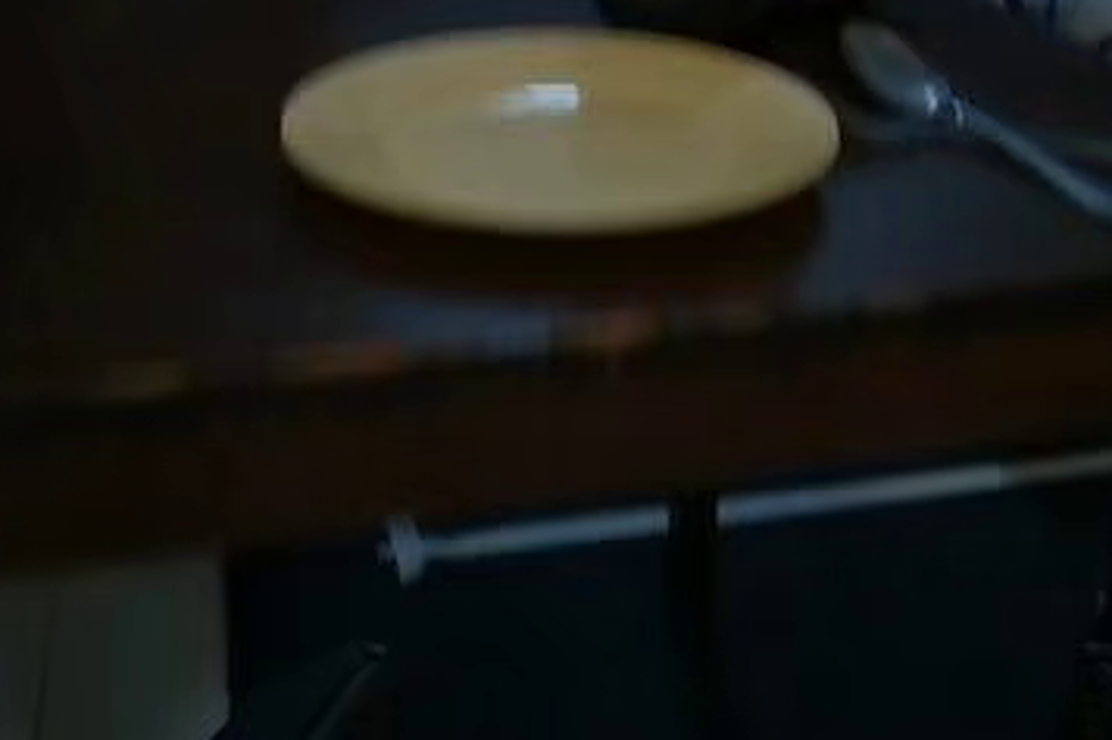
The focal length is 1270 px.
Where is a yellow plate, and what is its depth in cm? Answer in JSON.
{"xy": [507, 132], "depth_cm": 48.1}
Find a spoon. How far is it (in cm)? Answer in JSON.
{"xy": [882, 57], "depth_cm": 54.2}
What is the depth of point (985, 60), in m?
0.569
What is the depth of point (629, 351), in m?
0.370
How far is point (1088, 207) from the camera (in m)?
0.446
